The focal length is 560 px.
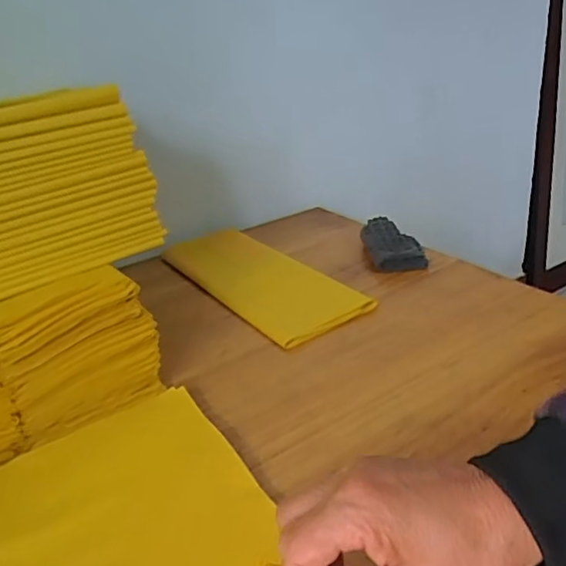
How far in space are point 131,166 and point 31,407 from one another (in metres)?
0.216

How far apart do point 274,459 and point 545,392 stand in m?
0.235

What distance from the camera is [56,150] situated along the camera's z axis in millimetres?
458

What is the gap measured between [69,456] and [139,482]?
0.068 metres

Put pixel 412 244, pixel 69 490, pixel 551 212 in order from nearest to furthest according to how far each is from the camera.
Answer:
pixel 69 490, pixel 412 244, pixel 551 212

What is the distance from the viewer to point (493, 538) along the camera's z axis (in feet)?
0.784

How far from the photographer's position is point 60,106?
0.456 meters

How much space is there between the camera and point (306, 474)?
16.20 inches

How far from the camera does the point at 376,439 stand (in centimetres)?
43.7

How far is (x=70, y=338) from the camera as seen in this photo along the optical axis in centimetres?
45.2

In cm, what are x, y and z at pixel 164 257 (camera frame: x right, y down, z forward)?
(-16.4, -3.5, 78.1)

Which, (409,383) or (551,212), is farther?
(551,212)

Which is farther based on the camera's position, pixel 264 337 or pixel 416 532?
pixel 264 337

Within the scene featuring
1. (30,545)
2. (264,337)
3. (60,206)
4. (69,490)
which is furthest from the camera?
(264,337)

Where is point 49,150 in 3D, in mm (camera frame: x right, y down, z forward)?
(-188, -107, 456)

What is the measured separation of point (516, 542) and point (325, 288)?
41.7 centimetres

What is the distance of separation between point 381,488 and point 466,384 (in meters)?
0.262

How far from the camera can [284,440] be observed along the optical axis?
44.5 cm

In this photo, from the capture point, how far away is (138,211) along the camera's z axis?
1.636 ft

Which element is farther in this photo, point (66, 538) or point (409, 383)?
point (409, 383)

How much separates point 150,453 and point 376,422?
0.177 meters

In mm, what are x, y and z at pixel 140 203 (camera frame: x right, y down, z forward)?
(-126, -70, 498)

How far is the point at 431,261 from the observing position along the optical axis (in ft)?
2.269
